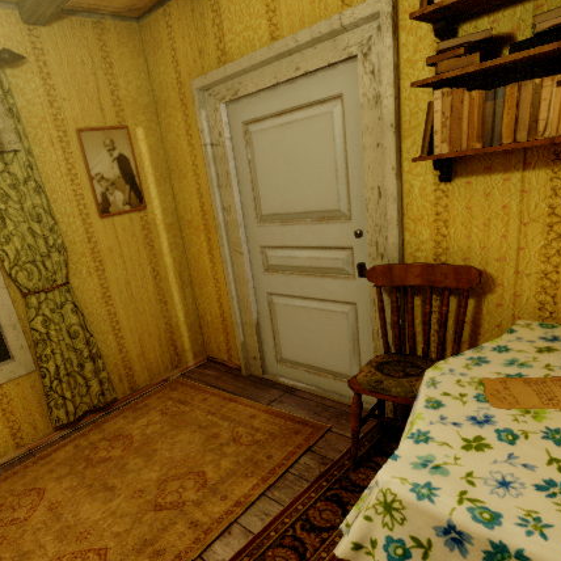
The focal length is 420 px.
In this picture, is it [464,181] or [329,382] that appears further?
[329,382]

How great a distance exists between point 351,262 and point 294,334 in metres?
0.81

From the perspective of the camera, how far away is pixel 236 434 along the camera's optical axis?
2.79m

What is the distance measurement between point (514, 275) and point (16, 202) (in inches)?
116

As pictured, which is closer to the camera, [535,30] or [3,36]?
[535,30]

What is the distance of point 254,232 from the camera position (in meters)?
3.27

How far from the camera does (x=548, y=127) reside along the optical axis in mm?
1722

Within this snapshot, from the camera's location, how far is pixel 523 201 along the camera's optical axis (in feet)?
6.70

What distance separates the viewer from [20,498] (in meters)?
2.34

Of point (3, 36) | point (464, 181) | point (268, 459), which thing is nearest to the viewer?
point (464, 181)

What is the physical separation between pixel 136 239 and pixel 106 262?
335mm

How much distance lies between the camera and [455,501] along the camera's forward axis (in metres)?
1.00

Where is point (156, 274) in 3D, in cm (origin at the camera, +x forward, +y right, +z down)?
(362, -110, -4)

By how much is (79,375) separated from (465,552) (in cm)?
287

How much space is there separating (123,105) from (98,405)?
236 centimetres

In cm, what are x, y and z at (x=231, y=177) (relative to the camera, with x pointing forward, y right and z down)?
(320, -38, -74)

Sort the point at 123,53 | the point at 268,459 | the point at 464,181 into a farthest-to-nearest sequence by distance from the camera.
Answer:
the point at 123,53 → the point at 268,459 → the point at 464,181

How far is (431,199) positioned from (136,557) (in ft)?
7.65

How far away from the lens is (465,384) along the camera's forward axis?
4.99ft

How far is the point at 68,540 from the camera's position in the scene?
199cm

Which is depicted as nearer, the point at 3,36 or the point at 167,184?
the point at 3,36

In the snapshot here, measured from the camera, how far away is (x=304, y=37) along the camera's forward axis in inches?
97.3

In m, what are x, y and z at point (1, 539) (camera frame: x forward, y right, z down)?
(2.04, -1.55, 1.43)
